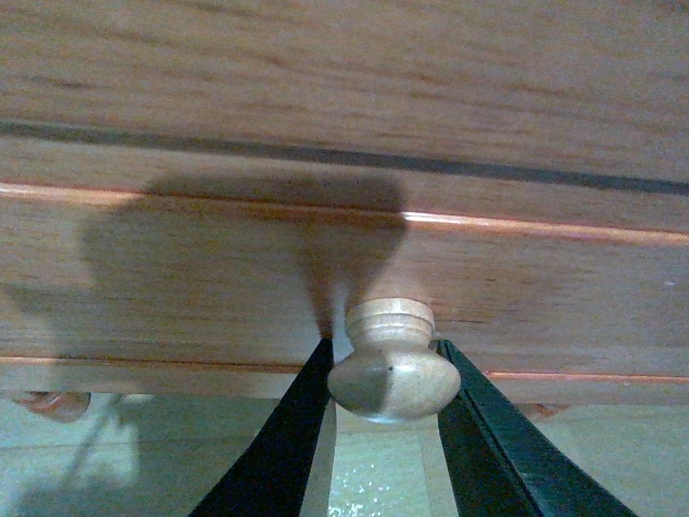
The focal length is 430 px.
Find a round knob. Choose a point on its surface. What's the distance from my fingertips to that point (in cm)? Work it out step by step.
Where the fingertips would meet: at (381, 355), depth ≈ 10.2 cm
Round knob: at (395, 377), depth ≈ 7.0 cm
Forward = object depth − fingertip depth = 7.0 − 10.2 = -3.2 cm
Right of the fingertips ≈ -0.1 cm
Down from the fingertips ≈ -0.3 cm
Total distance = √(forward² + right² + down²) = √((-3.2)² + (-0.1)² + (-0.3)²) = 3.2 cm
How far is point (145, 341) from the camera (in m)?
0.099
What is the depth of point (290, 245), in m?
0.063
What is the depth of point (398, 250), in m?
0.065
